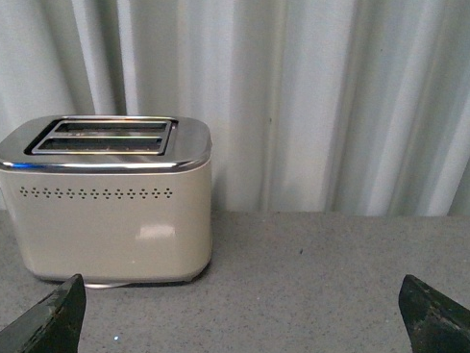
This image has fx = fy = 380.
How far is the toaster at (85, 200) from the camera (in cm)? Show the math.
Physical size: about 23.7 cm
Endpoints: (4, 200), (210, 200)
Size in pixels = 210 - 4 = 206 px
Distance from the camera = focal length * physical size / size in pixels = 380 * 23.7 / 206 = 43.7 cm
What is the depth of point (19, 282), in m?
0.513
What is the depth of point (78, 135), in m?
0.472
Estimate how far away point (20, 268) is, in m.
0.536
